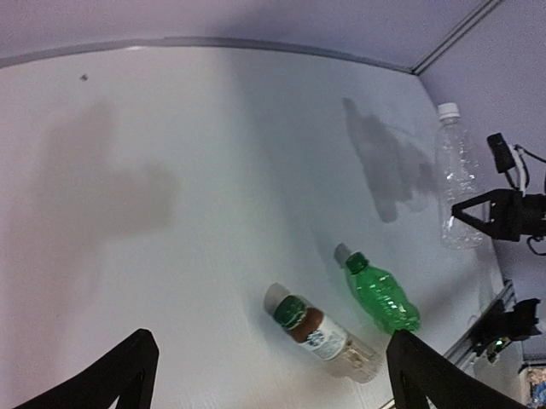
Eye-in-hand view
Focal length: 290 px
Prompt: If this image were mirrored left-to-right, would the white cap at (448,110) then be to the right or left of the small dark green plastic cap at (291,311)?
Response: left

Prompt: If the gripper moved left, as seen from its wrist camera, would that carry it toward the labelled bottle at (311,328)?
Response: no

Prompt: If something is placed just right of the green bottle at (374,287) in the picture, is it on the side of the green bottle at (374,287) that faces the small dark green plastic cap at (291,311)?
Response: no

